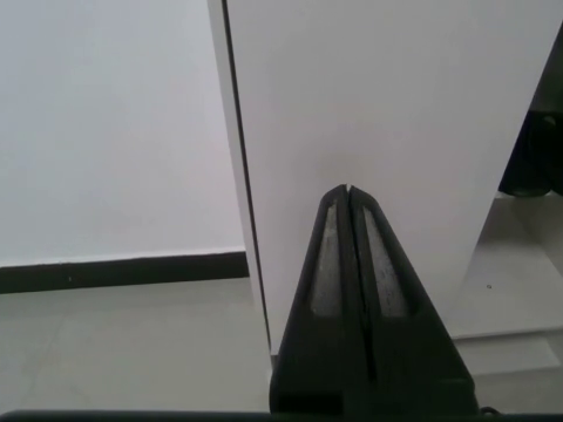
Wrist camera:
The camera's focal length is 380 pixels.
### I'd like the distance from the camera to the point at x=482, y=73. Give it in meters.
0.31

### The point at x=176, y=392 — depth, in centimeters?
72

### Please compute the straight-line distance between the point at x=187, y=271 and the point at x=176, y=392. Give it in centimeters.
26

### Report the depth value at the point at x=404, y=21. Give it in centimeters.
29

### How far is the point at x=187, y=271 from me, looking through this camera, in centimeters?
88

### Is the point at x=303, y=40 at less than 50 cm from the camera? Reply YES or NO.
YES

